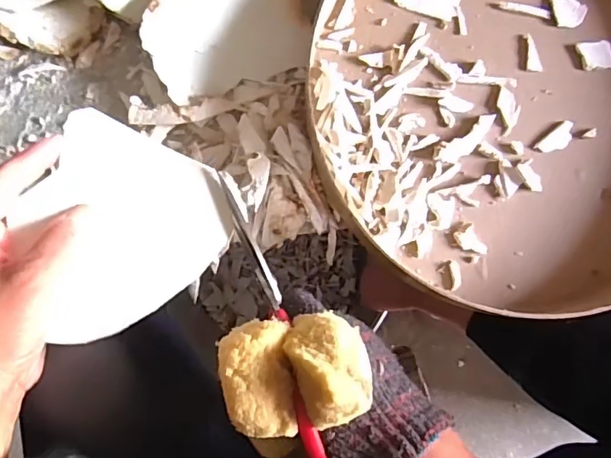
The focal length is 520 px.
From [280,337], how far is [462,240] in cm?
16.8

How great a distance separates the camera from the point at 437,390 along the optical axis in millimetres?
900

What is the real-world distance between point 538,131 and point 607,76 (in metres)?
0.07

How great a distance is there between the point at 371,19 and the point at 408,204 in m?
0.14

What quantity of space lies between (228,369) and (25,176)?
0.527ft

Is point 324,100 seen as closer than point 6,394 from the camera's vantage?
No

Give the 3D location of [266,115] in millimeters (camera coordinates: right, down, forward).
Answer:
(-27, -78, 368)

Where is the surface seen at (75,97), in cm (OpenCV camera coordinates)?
(-16.9, -9.6, 39.0)

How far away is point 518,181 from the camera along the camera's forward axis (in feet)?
1.23

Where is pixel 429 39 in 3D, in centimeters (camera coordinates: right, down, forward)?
(9.1, -13.8, 38.7)

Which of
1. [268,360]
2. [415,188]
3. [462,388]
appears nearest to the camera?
[268,360]

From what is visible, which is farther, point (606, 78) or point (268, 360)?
point (606, 78)

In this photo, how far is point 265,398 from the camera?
0.858 feet

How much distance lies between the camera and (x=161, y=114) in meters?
0.37

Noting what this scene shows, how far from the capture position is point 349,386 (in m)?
0.26

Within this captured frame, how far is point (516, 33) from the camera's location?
39.2cm

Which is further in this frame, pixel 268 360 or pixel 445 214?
pixel 445 214

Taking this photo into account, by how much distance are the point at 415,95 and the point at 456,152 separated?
0.05m

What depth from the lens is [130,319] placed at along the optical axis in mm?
295

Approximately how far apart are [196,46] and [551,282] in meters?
0.30

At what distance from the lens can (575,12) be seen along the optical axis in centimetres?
39.4

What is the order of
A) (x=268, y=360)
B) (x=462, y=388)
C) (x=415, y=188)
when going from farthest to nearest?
(x=462, y=388)
(x=415, y=188)
(x=268, y=360)

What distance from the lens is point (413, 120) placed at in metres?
0.38
